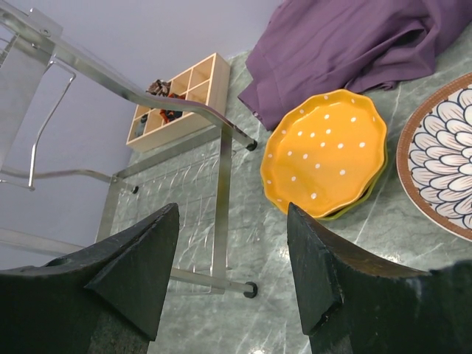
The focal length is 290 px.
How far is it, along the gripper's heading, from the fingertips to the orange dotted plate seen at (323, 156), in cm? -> 20.7 cm
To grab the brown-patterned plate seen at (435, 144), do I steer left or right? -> right
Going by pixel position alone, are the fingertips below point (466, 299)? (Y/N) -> N
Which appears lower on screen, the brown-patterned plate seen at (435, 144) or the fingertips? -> the fingertips
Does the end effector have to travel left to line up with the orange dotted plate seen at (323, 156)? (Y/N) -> N
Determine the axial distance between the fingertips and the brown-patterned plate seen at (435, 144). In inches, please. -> 6.4 in
